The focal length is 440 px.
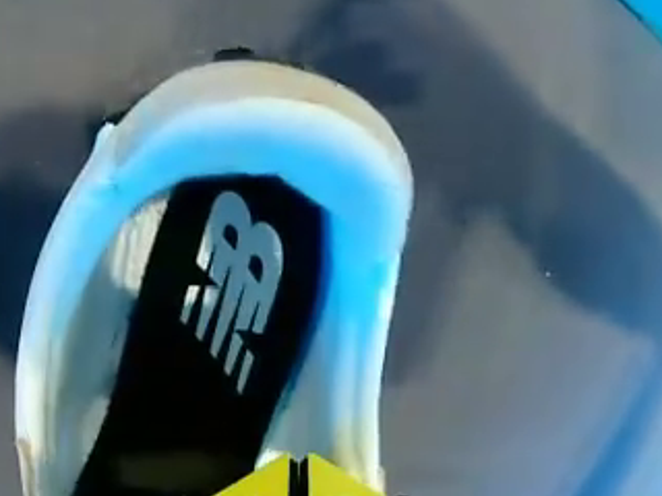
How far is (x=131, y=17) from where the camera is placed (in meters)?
0.14

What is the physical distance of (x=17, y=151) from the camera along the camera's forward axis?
134 mm

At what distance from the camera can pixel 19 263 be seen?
13.8 cm

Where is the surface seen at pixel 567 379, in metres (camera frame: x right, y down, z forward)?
(0.172, 0.089, 0.269)

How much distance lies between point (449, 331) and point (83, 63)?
211 mm

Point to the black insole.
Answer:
[212,335]

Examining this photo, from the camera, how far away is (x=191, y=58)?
0.516ft

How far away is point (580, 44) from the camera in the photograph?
0.24 meters

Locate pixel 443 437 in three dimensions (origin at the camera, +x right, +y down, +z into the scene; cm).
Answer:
(6.6, 10.6, 22.7)

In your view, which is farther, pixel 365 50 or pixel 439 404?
pixel 439 404

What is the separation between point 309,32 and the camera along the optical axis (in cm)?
17.4

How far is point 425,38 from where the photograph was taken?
0.20m

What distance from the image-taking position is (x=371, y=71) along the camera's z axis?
7.36 inches

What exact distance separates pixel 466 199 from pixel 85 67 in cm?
18.4

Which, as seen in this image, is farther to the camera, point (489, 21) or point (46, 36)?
point (489, 21)

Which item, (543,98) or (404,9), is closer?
(404,9)

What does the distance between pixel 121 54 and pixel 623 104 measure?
0.33m

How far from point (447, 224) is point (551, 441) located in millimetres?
198
